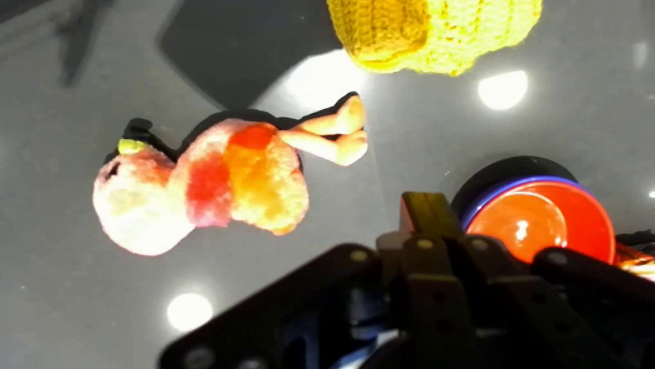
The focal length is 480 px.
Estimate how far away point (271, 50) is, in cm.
39.6
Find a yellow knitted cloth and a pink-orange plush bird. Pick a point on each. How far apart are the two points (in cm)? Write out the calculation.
Yellow knitted cloth: at (434, 3), depth ≈ 35.3 cm
Pink-orange plush bird: at (232, 180), depth ≈ 36.2 cm
Difference in the image plane ≈ 20.1 cm
Depth difference = 36.2 - 35.3 = 0.9 cm
Total distance = √(difference in the image plane² + depth difference²) = √(20.1² + 0.9²) = 20.1 cm
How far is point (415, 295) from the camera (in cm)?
9.8
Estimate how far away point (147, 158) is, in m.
0.377
